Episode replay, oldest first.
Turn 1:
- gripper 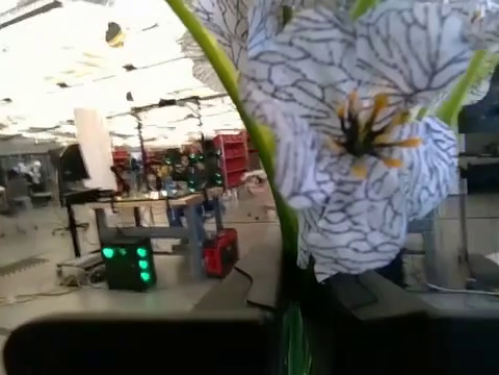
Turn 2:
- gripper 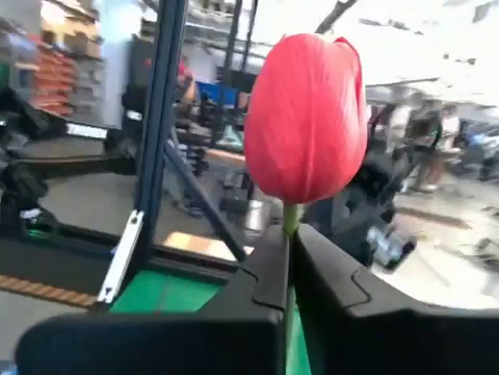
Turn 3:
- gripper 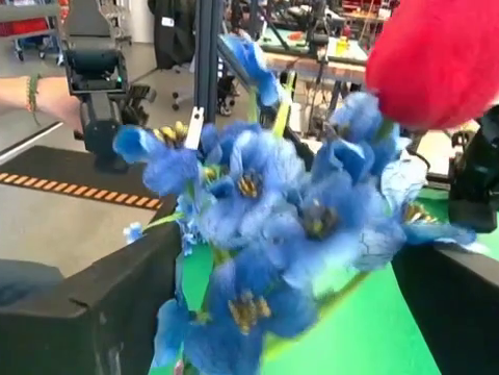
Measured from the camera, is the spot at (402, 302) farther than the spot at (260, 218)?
yep

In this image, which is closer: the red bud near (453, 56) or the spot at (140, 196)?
the red bud near (453, 56)

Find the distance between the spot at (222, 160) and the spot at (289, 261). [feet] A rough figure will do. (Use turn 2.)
6 feet

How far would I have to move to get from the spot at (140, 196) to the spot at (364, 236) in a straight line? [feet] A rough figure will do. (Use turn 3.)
7 feet

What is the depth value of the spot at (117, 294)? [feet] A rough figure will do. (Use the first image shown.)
11 feet

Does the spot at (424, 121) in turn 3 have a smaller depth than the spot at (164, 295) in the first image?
yep

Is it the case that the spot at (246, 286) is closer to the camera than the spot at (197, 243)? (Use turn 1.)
yep

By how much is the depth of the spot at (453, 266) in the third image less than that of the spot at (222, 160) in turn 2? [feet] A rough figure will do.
6 feet

